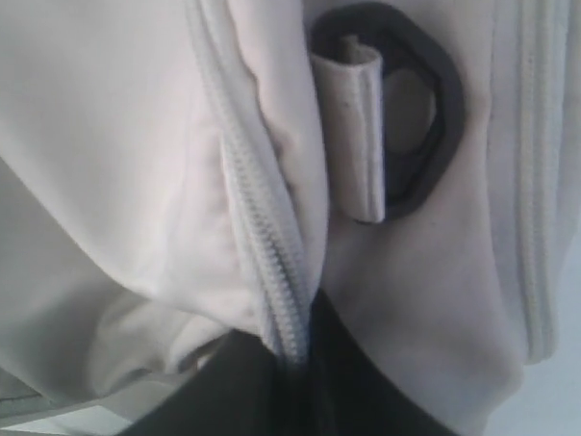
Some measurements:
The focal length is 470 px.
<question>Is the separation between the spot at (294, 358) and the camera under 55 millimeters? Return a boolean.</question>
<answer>False</answer>
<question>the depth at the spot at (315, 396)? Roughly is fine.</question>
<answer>77 millimeters</answer>
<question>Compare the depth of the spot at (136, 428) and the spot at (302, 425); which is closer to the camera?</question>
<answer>The spot at (136, 428)</answer>
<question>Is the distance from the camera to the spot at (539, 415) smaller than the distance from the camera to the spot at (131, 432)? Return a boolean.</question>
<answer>False</answer>
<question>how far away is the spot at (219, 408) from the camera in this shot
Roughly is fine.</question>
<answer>69 millimeters</answer>
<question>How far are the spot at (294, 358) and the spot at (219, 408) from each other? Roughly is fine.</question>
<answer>27 millimeters</answer>
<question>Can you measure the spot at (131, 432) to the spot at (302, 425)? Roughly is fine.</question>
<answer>40 millimeters</answer>
